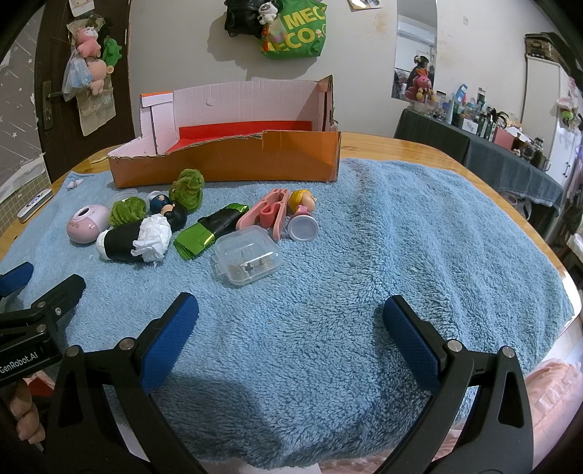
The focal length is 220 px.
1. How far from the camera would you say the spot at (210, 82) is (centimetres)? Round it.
Approximately 108 cm.
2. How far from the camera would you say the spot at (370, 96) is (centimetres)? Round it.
Approximately 110 cm.
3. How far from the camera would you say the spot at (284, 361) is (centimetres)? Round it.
Approximately 9 cm.
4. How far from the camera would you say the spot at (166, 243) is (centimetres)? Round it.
Approximately 13 cm.
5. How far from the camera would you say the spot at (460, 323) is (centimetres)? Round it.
Approximately 9 cm.
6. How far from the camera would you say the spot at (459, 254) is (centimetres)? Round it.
Approximately 14 cm.
